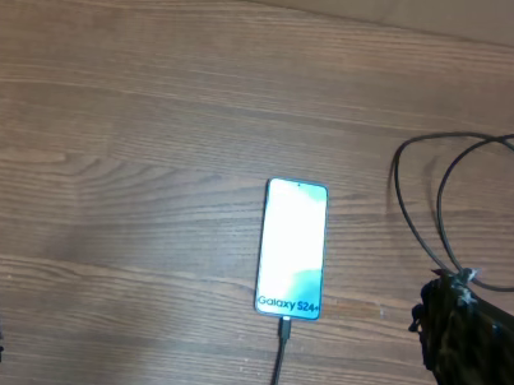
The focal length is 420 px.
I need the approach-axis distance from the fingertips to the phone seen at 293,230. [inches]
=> Roughly 13.2 inches ahead of the tips.
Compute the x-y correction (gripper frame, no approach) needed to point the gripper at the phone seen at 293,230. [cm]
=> Go 11.4 centimetres to the right and 21.7 centimetres down.
